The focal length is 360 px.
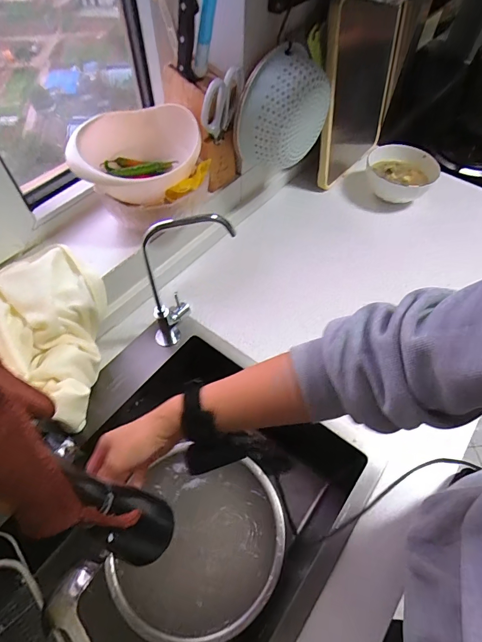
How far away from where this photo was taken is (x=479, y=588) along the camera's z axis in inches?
10.80

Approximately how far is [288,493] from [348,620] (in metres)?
0.264

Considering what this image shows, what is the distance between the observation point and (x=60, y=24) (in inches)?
26.37

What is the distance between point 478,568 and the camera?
0.286 metres

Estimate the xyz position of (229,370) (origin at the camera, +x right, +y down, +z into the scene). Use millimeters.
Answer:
(-20, 85, 622)

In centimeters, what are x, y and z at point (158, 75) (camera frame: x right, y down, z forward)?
(-15.0, -44.8, 65.4)

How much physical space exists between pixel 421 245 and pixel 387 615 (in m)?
0.809

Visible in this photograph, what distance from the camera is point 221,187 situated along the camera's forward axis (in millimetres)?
770

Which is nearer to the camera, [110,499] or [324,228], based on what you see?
[110,499]

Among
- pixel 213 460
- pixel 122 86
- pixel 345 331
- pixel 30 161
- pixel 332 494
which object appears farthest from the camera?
pixel 30 161

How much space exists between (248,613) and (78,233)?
753mm

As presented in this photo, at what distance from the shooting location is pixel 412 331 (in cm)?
27.8

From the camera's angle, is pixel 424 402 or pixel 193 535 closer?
pixel 424 402

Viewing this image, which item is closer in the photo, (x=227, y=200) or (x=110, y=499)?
(x=110, y=499)

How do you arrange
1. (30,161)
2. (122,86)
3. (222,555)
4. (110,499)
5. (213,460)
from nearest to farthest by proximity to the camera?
(110,499), (213,460), (222,555), (122,86), (30,161)

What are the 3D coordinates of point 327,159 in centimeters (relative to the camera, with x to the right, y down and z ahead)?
(21.0, -39.2, 87.2)

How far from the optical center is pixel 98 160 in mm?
693

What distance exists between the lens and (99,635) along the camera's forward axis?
58.4cm

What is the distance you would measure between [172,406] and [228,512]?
305 millimetres

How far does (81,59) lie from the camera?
2.309 feet

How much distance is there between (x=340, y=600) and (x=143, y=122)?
801 mm

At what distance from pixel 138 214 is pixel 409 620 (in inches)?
24.83

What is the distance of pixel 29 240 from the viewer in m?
0.612
